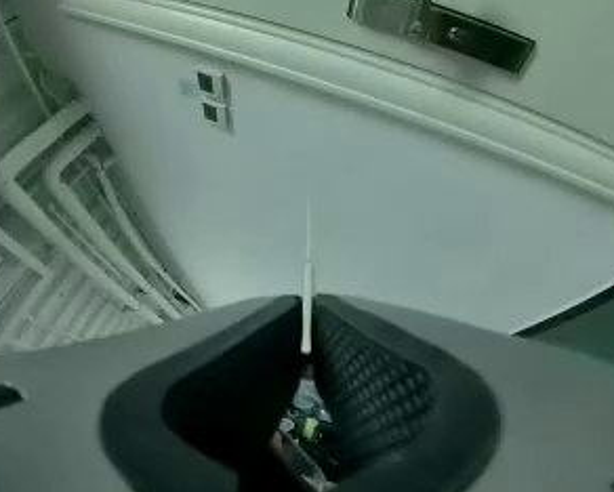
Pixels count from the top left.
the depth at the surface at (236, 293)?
about 2668mm
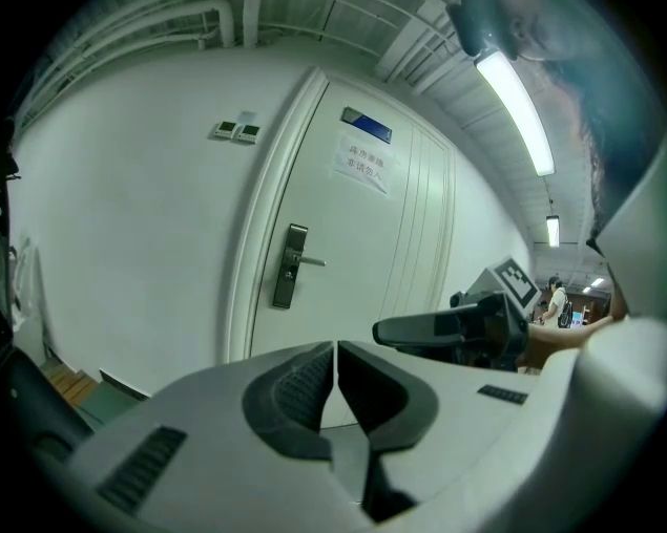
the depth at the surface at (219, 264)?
about 520mm
